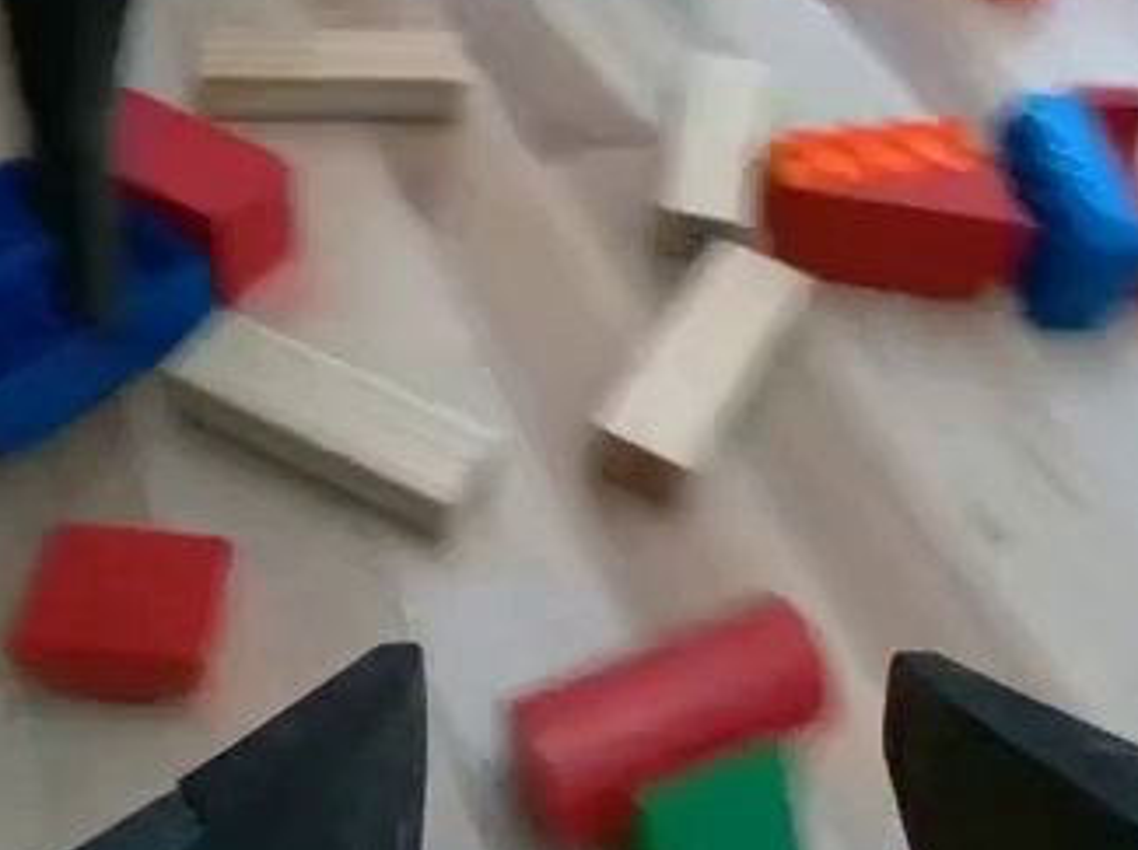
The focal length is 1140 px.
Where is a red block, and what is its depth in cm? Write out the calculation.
Location: (113, 634)
Edges: (27, 596), (217, 629)
Span in pixels = sqrt((217 - 27)^2 + (629 - 596)^2) = 193 px
True span ≈ 3.7 cm
Distance = focal length * true span / span in pixels = 1140 * 3.7 / 193 = 21.9 cm
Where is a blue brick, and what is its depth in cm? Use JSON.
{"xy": [1094, 250], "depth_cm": 29.4}
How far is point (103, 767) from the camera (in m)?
0.222
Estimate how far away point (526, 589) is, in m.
0.254
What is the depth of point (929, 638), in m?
0.256
